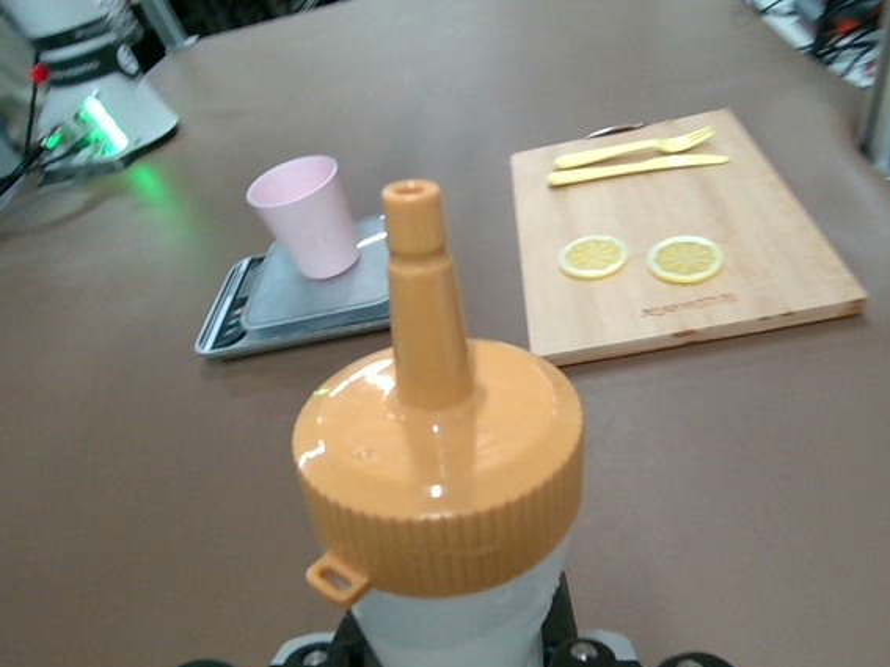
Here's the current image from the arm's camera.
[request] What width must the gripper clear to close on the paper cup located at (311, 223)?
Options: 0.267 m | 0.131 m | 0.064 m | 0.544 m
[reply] 0.064 m
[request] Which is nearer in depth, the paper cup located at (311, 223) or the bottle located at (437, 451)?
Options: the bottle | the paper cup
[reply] the bottle
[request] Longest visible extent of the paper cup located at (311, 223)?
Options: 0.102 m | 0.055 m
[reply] 0.102 m
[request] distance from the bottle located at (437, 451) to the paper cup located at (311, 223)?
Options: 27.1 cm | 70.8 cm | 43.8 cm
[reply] 43.8 cm
